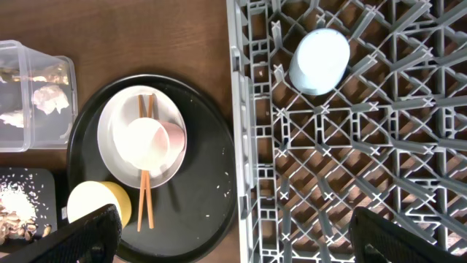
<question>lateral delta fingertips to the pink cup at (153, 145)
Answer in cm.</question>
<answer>It comes to 11.7 centimetres to the left.</answer>
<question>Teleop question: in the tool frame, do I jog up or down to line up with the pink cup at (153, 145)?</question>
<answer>Move the gripper down.</answer>
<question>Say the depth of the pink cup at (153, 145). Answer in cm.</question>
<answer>Its depth is about 35.0 centimetres.</answer>
